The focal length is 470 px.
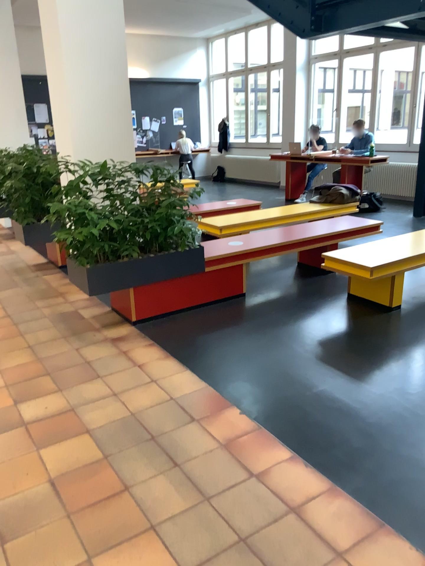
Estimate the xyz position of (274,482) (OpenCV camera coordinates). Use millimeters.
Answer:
(271, 883, 2023)

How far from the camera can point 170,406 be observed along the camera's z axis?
2584 mm

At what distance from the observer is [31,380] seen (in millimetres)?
2906

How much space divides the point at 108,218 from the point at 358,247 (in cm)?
212

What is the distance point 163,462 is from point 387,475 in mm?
990

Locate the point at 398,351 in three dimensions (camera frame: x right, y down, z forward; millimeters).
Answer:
(1254, 502, 3156)

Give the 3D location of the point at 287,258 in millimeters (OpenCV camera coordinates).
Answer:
(739, -176, 4562)

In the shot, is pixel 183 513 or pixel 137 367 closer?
pixel 183 513

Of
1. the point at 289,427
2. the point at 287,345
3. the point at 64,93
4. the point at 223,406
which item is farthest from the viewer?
the point at 64,93

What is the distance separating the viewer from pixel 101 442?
7.56ft

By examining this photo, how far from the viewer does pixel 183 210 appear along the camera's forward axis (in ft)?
12.2

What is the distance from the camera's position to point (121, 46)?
13.4ft

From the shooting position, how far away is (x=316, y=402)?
8.52 ft

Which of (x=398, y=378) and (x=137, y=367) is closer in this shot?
(x=398, y=378)

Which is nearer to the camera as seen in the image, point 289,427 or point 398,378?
point 289,427

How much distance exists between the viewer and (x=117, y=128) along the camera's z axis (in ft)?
14.0

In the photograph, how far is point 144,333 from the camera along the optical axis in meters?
3.51

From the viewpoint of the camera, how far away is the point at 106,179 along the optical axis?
3.53 meters

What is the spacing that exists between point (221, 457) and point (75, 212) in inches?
82.9

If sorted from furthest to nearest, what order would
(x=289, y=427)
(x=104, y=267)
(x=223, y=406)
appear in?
(x=104, y=267) → (x=223, y=406) → (x=289, y=427)

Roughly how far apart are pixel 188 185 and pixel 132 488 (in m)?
2.41

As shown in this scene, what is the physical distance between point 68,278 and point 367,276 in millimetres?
2869

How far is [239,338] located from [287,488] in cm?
149
